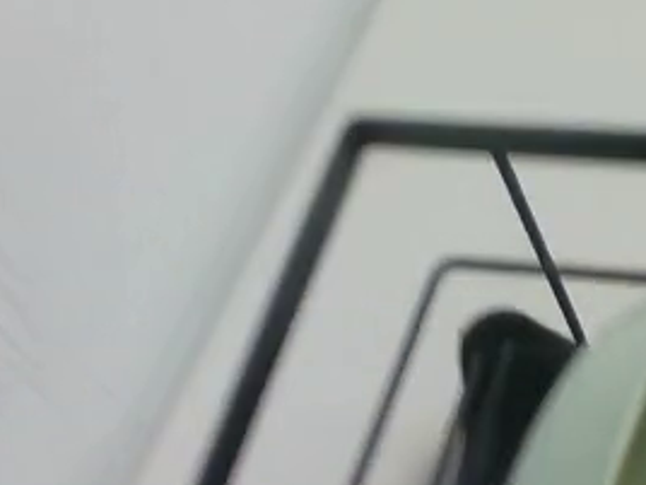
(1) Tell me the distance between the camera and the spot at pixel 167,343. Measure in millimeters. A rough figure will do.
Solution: approx. 515 mm
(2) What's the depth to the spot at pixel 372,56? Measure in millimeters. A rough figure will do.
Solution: approx. 602 mm
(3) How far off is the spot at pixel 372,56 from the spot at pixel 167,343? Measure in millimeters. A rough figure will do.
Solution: approx. 160 mm
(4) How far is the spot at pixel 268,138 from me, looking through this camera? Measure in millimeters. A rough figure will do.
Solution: approx. 554 mm
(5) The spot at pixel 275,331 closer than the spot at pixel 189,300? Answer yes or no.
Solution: yes
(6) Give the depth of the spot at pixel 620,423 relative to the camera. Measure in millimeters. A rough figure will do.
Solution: approx. 214 mm
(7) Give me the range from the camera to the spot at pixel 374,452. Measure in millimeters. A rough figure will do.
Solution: approx. 479 mm
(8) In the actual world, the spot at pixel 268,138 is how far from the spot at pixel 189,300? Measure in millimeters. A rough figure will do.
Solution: approx. 73 mm
